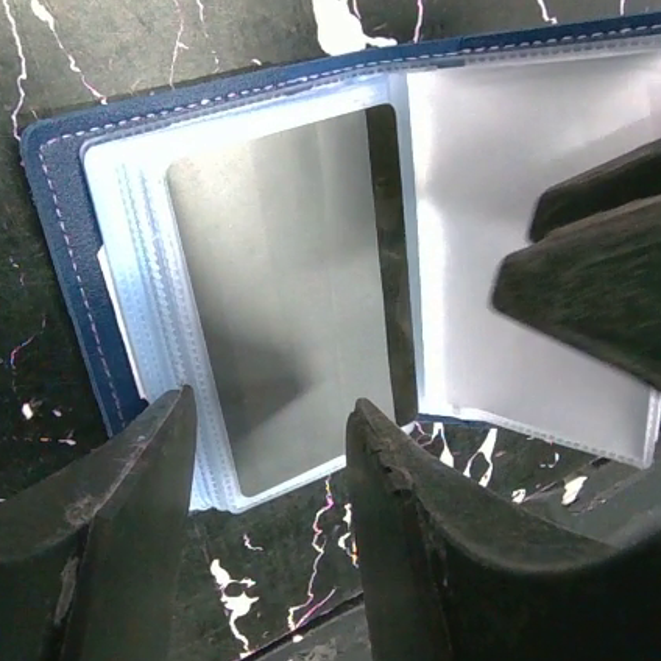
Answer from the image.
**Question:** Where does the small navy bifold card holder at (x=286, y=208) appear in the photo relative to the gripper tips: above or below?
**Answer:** Above.

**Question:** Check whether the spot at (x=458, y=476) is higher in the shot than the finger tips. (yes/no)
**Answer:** No.

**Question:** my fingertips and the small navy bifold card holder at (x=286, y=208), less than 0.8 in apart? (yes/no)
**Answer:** No.

